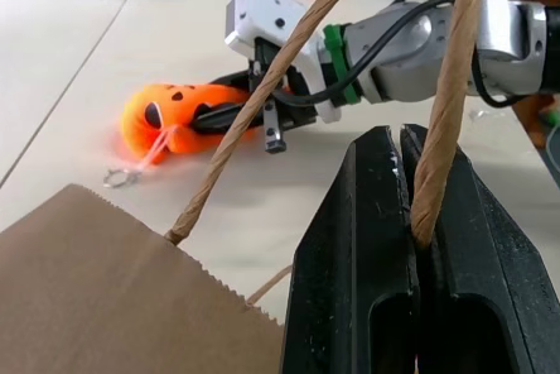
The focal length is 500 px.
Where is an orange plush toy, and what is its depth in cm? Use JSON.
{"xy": [164, 108], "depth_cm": 34.3}
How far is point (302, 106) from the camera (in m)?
0.336
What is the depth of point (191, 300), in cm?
11.0
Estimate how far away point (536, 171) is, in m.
0.385
